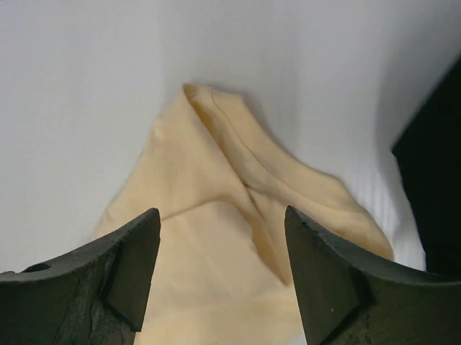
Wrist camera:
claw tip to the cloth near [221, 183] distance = 14 cm
